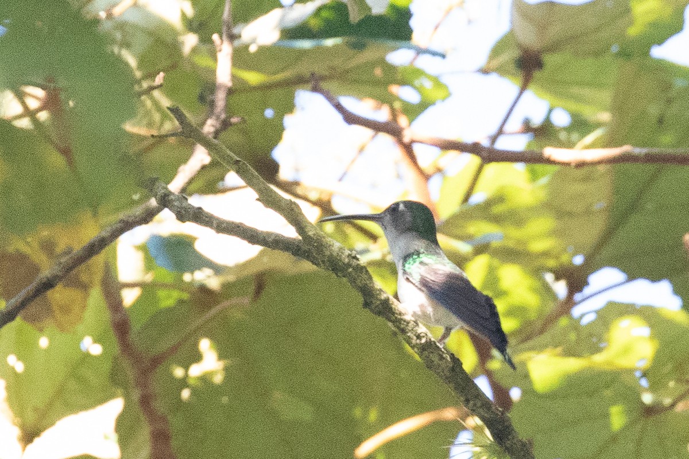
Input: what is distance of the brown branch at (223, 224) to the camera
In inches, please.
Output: Roughly 15.0 in from the viewpoint.
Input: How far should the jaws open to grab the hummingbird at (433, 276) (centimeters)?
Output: Around 3.0 cm, I'd say.
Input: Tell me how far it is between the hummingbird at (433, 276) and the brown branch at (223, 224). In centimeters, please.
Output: My estimate is 13.2 cm.
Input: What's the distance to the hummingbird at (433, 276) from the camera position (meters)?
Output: 0.481 m.
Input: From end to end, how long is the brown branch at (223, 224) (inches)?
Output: 2.3 in, roughly.
